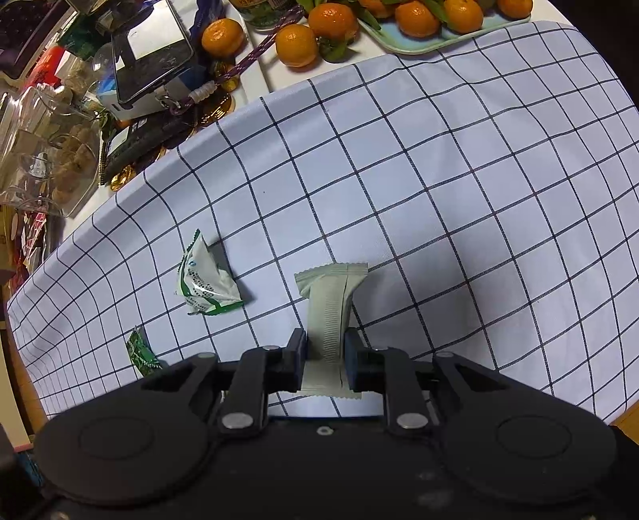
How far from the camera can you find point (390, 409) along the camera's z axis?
0.060m

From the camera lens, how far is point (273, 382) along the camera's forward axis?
92mm

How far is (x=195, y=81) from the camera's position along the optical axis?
217 mm

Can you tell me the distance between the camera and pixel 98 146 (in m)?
0.286

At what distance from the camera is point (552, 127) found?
0.179 meters

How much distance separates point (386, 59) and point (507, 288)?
210mm

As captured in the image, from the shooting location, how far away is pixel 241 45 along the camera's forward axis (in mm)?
231

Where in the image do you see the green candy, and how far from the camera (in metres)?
(140,352), 0.240 metres

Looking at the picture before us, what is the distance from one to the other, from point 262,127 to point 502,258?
0.694ft

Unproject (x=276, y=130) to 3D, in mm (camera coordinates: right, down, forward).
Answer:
(-41, -109, 229)

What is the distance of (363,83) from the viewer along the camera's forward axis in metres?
0.217

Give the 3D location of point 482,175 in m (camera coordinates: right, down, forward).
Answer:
(0.117, -0.065, 0.194)

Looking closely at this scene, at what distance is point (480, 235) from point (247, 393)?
18.8 cm

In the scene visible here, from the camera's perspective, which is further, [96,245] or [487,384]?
[96,245]

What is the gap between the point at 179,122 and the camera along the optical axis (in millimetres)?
235

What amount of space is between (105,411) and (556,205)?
0.902ft

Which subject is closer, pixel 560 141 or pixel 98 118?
pixel 560 141

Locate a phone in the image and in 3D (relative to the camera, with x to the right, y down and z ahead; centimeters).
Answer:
(152, 68), at (-14.9, -16.6, 18.4)
